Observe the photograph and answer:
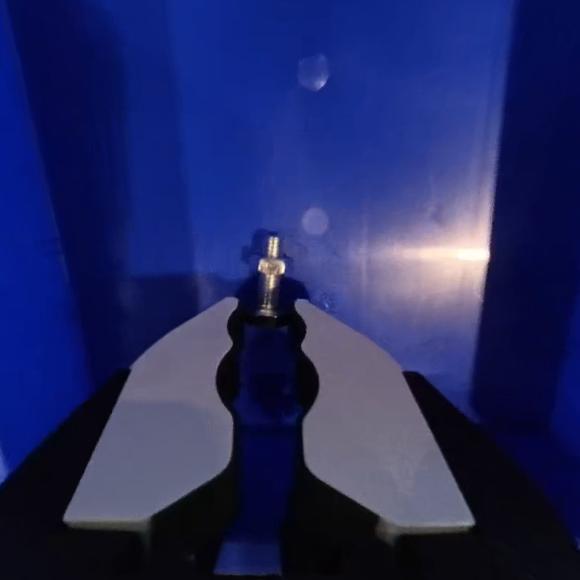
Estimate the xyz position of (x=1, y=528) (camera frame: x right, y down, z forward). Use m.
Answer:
(-0.045, 0.037, 0.055)

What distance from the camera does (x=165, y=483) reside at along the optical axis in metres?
0.064

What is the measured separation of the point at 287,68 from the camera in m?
0.133

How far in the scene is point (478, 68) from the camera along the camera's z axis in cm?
13.3

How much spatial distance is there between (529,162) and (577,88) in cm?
2.3

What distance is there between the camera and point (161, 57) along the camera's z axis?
132mm

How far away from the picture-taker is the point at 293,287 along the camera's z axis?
14.8 centimetres

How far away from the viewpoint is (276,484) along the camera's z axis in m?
0.133

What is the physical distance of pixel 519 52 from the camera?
0.434 ft

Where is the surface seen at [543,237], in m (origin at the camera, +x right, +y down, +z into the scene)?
(0.085, -0.016, 0.144)

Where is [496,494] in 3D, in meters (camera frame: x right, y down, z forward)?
(0.035, 0.036, 0.067)

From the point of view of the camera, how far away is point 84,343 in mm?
153

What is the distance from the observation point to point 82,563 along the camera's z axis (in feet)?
0.170
